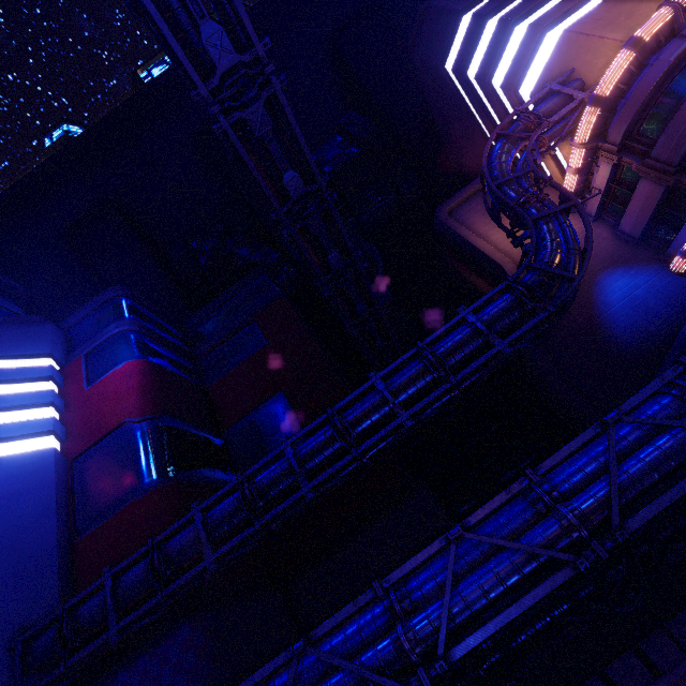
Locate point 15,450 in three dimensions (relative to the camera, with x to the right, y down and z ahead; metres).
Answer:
(-20.85, 6.86, 21.84)

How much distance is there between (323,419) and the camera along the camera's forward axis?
1536 centimetres

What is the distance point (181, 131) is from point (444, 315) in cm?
4670

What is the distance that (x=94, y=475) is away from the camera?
21469 mm

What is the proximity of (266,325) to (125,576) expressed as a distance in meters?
21.2

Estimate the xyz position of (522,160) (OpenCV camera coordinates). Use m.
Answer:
(10.22, -10.41, 19.53)

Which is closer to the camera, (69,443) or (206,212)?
(69,443)

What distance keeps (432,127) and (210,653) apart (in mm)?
56083

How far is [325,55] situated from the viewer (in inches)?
2092

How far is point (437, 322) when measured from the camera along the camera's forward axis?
40812 millimetres

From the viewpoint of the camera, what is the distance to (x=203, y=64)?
422 inches

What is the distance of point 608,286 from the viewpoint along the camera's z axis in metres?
20.8

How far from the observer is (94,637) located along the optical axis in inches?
622

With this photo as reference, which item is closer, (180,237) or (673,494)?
(673,494)

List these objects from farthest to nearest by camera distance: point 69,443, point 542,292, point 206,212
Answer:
1. point 206,212
2. point 69,443
3. point 542,292

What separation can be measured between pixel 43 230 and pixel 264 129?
57.1m

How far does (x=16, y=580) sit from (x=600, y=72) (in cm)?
4093

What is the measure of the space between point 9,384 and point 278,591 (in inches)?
938

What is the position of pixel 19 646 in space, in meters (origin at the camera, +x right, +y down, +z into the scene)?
(-14.46, 13.60, 15.35)

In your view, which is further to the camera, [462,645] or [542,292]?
[542,292]

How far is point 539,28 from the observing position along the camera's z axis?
833 inches

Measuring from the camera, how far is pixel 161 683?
14.1 m

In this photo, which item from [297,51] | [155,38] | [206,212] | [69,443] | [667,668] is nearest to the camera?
[667,668]
